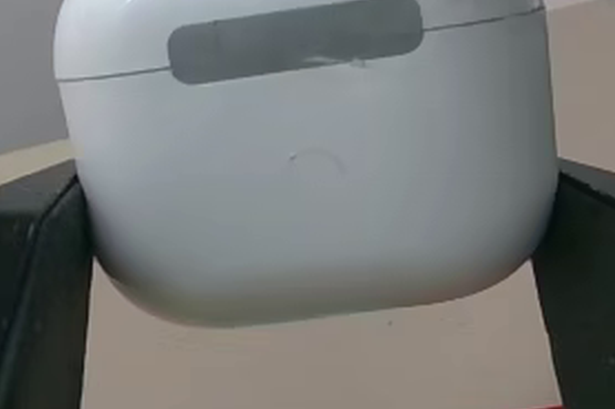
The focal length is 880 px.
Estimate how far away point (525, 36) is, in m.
0.084
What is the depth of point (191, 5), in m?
0.084
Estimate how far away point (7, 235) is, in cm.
8.1
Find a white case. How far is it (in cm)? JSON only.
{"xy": [308, 107], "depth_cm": 8.5}
